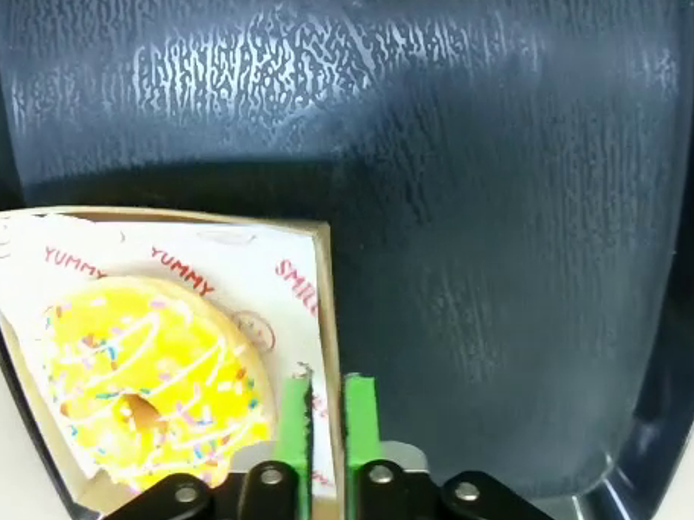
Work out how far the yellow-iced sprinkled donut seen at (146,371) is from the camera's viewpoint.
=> 6.5 inches or so.
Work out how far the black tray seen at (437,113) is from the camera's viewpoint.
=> 6.8 inches or so.
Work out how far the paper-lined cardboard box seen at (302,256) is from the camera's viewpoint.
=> 5.9 inches or so.
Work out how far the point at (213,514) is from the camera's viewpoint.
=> 3.7 inches or so.
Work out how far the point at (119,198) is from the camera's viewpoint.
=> 7.4 inches or so.
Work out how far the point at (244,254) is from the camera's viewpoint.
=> 5.9 inches or so.
